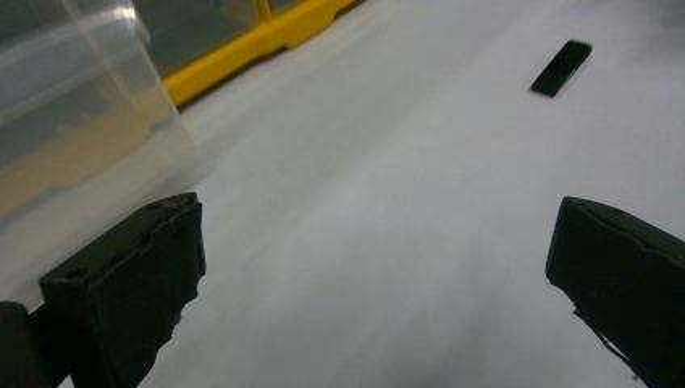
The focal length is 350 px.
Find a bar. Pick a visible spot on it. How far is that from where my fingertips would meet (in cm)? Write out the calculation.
Where the fingertips would meet: at (372, 217), depth: about 11.4 cm
Bar: at (561, 68), depth: about 24.1 cm
Ahead = object depth - fingertip depth = 24.1 - 11.4 = 12.7 cm
Right of the fingertips: about 14.2 cm
Down from the fingertips: about -9.4 cm
Distance = sqrt(ahead^2 + right^2 + down^2) = sqrt(12.7^2 + 14.2^2 + (-9.4)^2) = 21.2 cm
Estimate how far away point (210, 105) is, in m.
0.25
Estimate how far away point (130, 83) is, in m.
0.15
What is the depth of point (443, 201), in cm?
18.7
